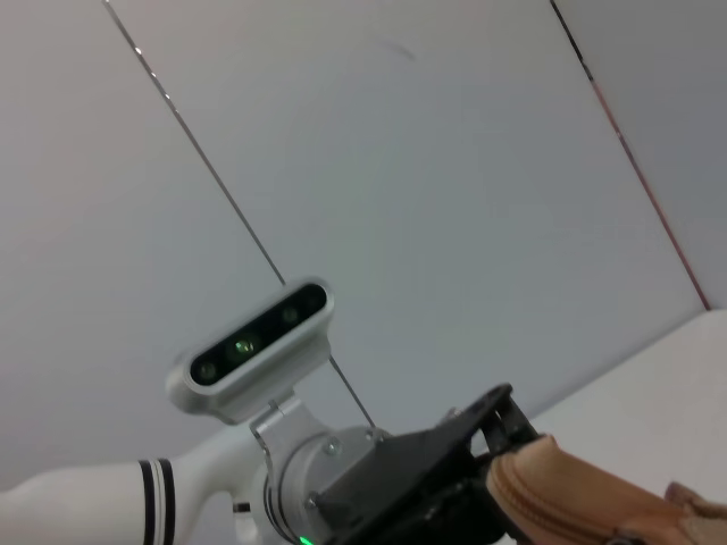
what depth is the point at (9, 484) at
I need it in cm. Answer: approximately 73.6 centimeters
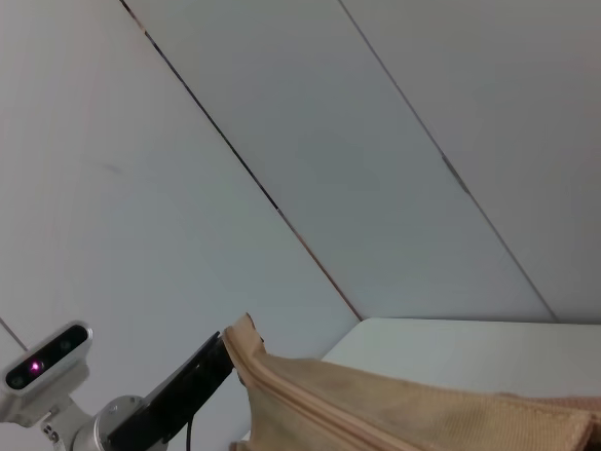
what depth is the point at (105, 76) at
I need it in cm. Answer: approximately 91.6 centimeters
